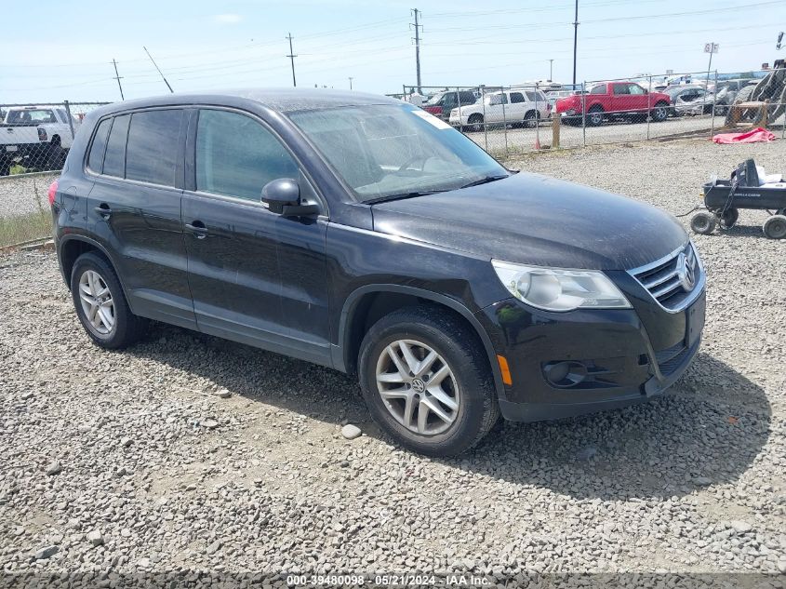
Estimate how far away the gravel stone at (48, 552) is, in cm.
298.5
